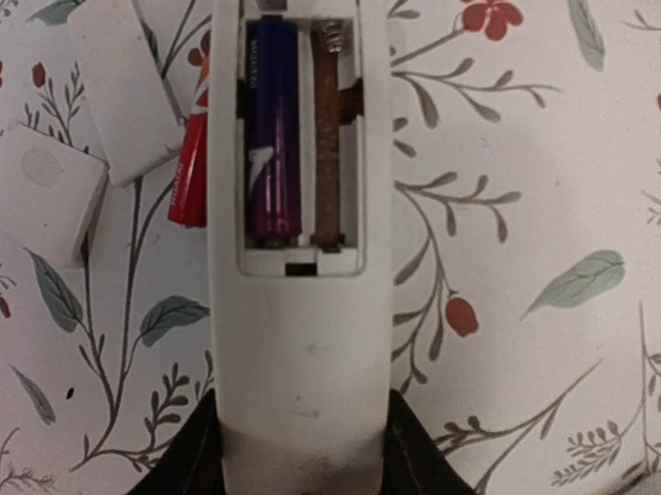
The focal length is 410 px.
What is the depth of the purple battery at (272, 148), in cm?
7.9
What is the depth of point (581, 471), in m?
0.083
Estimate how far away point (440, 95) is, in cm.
9.3
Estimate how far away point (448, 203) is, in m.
0.093
